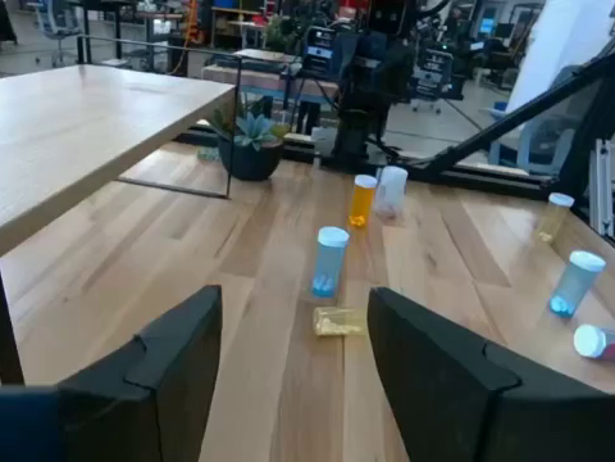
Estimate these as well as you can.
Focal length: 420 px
Input: Robot: what's my move to the white cap at (x=588, y=338) in my own frame, on all axes?
a: right by 26.5cm; down by 14.7cm; forward by 20.3cm
b: left by 26.5cm; up by 14.7cm; forward by 20.3cm
c: left by 26.5cm; down by 14.7cm; forward by 20.3cm
d: right by 26.5cm; up by 14.7cm; forward by 20.3cm
Output: a: right by 26.5cm; down by 14.7cm; forward by 20.3cm
